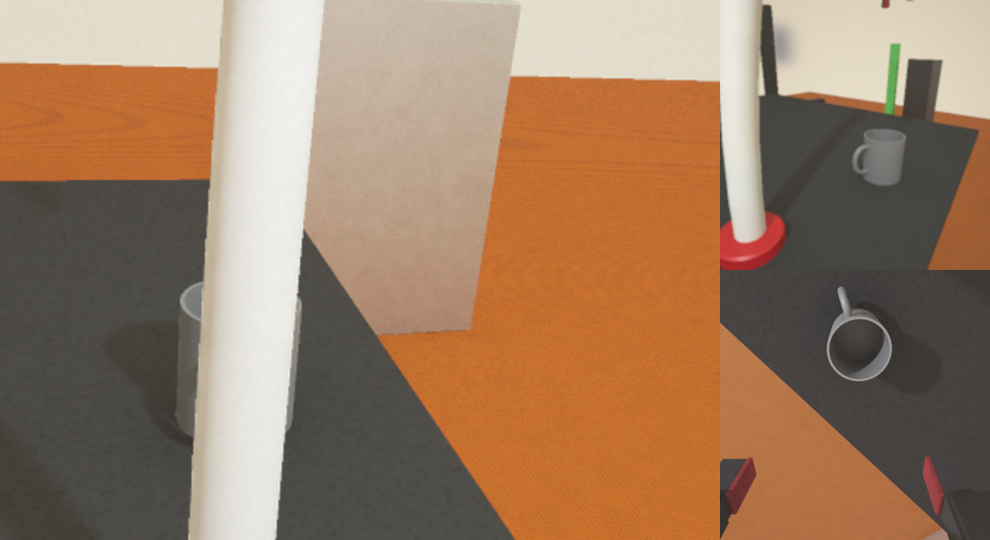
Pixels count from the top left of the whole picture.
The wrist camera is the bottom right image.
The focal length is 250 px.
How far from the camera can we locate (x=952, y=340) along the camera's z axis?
0.430 m

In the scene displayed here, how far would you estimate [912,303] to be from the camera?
40.2cm

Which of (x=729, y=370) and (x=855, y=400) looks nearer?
(x=855, y=400)

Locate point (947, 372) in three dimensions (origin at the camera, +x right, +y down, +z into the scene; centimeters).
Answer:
(16.7, -5.8, 45.6)

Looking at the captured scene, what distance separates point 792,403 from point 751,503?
82.3cm

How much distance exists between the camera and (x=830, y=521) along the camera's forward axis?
1.805m

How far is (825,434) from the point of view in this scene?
147.5cm

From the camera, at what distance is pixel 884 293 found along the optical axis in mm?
394

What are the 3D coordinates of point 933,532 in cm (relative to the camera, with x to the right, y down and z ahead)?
(58.6, 95.2, 189.0)

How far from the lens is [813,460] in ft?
5.111

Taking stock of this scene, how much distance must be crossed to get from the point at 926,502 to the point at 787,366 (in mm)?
443

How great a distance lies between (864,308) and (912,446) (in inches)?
11.45

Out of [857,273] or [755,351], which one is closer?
[857,273]

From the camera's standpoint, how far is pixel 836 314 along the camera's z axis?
1.331ft

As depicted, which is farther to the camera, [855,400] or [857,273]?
[855,400]

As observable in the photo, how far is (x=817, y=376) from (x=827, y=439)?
3.537 feet

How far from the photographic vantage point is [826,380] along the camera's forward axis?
1.497 feet
